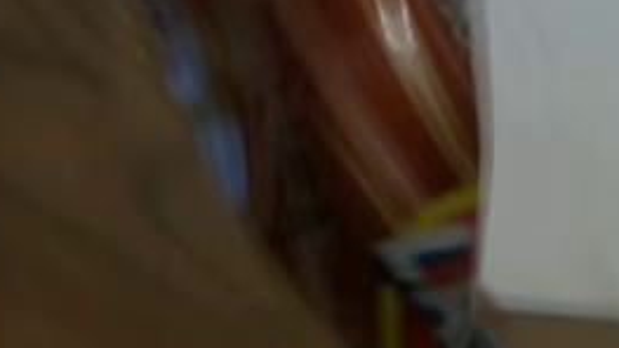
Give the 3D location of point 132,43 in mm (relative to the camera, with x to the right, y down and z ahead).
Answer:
(-79, -60, 357)

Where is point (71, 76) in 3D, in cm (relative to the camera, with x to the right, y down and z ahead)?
(-9.7, -4.1, 33.0)

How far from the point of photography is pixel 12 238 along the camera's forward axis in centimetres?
31.0

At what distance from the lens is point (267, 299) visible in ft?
1.50

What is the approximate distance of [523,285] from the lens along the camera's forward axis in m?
0.65

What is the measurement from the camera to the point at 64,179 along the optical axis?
1.079 feet

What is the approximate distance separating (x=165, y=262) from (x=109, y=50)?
0.343ft

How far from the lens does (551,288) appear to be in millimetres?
636

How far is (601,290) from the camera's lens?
61.7 centimetres

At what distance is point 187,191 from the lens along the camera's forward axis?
0.39 meters

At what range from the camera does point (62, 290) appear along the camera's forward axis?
1.086 ft

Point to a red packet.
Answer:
(314, 43)
